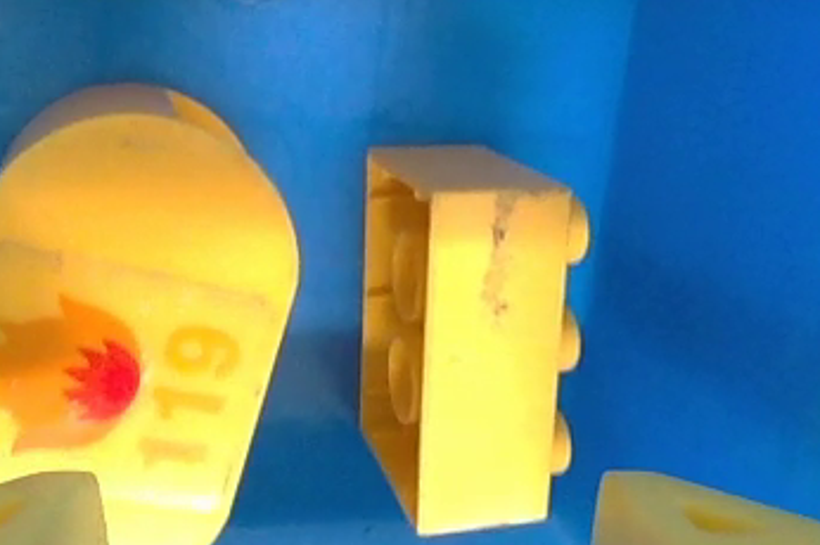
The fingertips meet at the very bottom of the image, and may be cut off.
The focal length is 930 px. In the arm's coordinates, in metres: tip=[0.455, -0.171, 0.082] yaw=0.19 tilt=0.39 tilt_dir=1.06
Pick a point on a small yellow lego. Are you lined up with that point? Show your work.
Small yellow lego: pixel (112, 290)
Going straight down, the gripper lands at: (256, 341)
Error right in the picture ≈ -0.023 m
Error up in the picture ≈ 0.020 m
Picture right, in the arm's axes = (cos(yaw), sin(yaw)) = (cos(0.19), sin(0.19)) = (0.982, 0.189)
Picture up, in the arm's axes = (-sin(yaw), cos(yaw)) = (-0.189, 0.982)
Move = error right × picture right + error up × picture up = -0.023 × (0.982, 0.189) + 0.020 × (-0.189, 0.982) = (-0.026, 0.015) m
Goal = tip + move = (0.455, -0.171) + (-0.026, 0.015) = (0.429, -0.156) m
Distance to move = √((-0.026)² + 0.015²) = 0.030 m
Lined up (within 0.02 m)? 0.030 ≥ 0.02, so no
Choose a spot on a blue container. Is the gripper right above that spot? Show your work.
Blue container: pixel (776, 17)
Going straight down, the gripper lands at: (256, 341)
Error right in the picture ≈ 0.065 m
Error up in the picture ≈ 0.051 m
Picture right, in the arm's axes = (cos(yaw), sin(yaw)) = (cos(0.19), sin(0.19)) = (0.982, 0.189)
Picture up, in the arm's axes = (-sin(yaw), cos(yaw)) = (-0.189, 0.982)
Move = error right × picture right + error up × picture up = 0.065 × (0.982, 0.189) + 0.051 × (-0.189, 0.982) = (0.054, 0.062) m
Goal = tip + move = (0.455, -0.171) + (0.054, 0.062) = (0.509, -0.109) m
Distance to move = √(0.054² + 0.062²) = 0.082 m
Lined up (within 0.02 m)? 0.082 ≥ 0.02, so no
